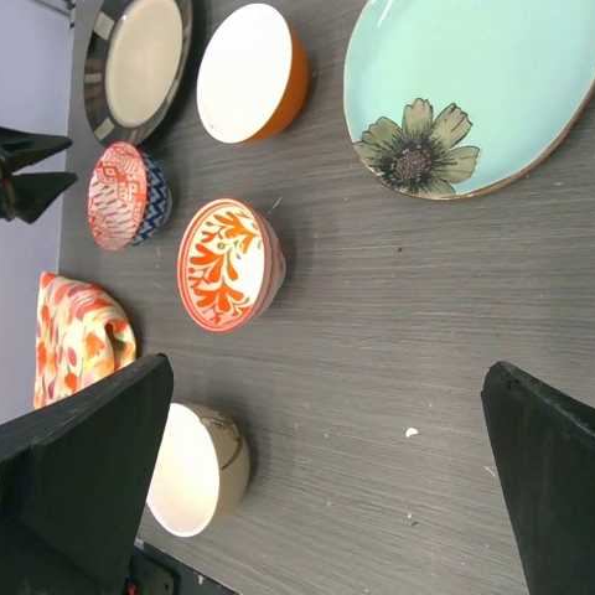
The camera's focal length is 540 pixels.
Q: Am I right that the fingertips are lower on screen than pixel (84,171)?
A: Yes.
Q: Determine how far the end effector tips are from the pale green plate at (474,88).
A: 30.0 cm.
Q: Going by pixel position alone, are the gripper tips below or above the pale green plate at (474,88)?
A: Below.
